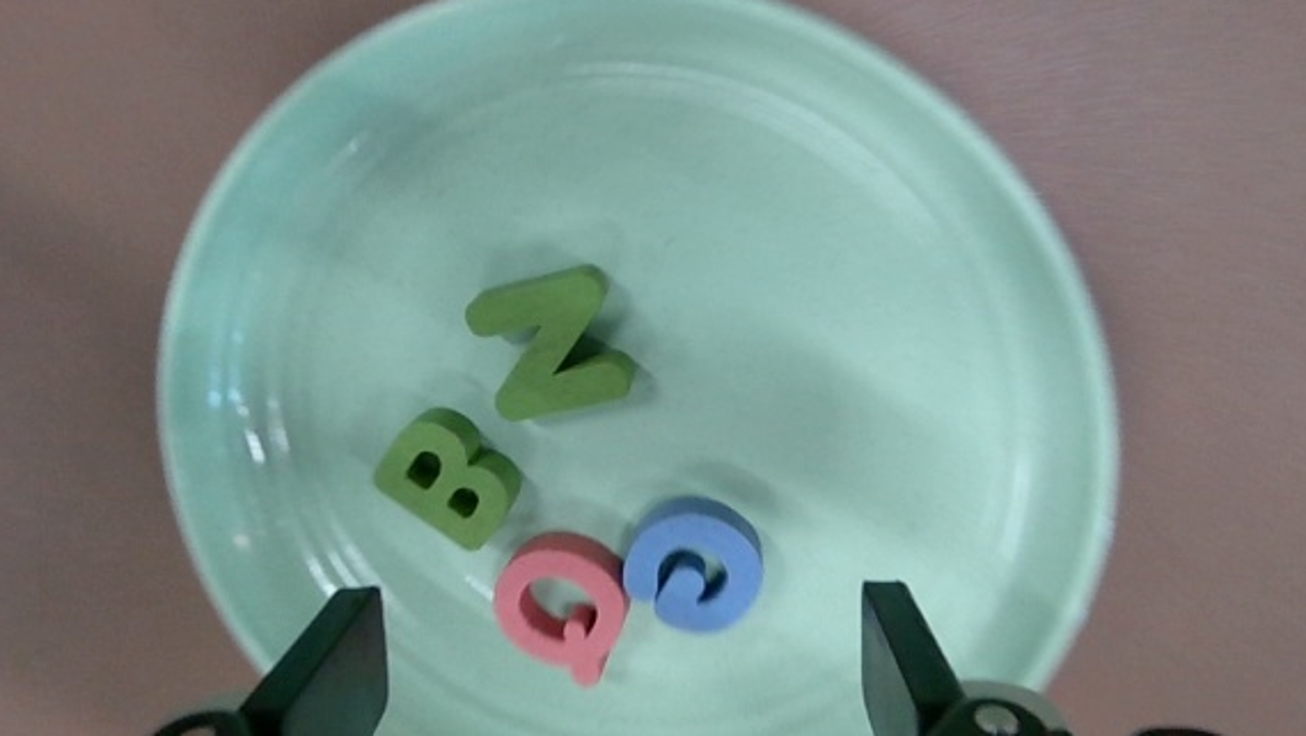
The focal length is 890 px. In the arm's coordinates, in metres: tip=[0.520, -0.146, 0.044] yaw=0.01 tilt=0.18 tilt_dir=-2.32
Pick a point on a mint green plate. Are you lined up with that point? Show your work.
Mint green plate: pixel (631, 189)
Going straight down, the gripper lands at: (653, 502)
Offset right in the picture ≈ -0.003 m
Offset up in the picture ≈ 0.071 m
Picture right, in the arm's axes = (cos(yaw), sin(yaw)) = (cos(0.01), sin(0.01)) = (1.000, 0.010)
Picture up, in the arm's axes = (-sin(yaw), cos(yaw)) = (-0.010, 1.000)
Move = offset right × picture right + offset up × picture up = -0.003 × (1.000, 0.010) + 0.071 × (-0.010, 1.000) = (-0.004, 0.071) m
New position = tip + move = (0.520, -0.146) + (-0.004, 0.071) = (0.516, -0.075) m
Length of the move = √((-0.004)² + 0.071²) = 0.071 m
Lined up (within 0.02 m)? 0.071 ≥ 0.02, so no
